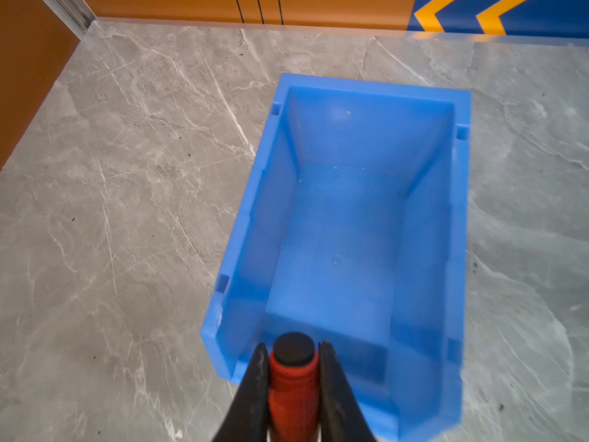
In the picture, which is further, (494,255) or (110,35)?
(110,35)

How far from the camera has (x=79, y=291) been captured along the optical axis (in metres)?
0.305

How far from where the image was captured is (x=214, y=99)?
14.28 inches

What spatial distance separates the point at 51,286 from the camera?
31.3cm

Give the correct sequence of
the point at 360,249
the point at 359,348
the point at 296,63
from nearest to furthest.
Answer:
the point at 359,348 → the point at 360,249 → the point at 296,63

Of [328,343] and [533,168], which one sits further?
[533,168]

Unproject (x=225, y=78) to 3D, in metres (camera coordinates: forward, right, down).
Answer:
(0.372, -0.105, -0.202)

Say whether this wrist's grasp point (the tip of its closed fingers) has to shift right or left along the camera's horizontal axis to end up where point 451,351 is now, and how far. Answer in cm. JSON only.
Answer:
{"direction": "right", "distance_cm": 8.7}

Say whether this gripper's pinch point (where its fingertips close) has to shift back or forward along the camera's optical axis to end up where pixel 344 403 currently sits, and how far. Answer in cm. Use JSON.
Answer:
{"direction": "back", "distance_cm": 3.7}

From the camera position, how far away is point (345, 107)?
0.217 meters

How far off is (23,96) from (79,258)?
34.7 centimetres

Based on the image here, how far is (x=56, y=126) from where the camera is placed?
1.298 feet

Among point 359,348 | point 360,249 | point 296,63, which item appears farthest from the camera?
point 296,63

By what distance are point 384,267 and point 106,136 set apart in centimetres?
42.7

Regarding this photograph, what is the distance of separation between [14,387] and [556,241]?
59.4 cm

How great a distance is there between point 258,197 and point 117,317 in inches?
9.17

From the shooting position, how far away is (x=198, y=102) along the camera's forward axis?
0.366 m

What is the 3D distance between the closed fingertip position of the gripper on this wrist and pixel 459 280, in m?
0.114

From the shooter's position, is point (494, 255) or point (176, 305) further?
point (176, 305)

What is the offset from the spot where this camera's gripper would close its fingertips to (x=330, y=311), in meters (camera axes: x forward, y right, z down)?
(0.159, 0.036, 0.038)

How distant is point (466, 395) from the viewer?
8.73 inches

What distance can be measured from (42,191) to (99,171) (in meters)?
0.090

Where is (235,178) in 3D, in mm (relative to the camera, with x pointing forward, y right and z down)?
(319, -76, -52)

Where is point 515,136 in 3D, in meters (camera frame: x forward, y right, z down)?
(0.282, 0.256, -0.092)

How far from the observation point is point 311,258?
273mm

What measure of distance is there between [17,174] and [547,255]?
2.267 feet

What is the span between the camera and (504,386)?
0.220m
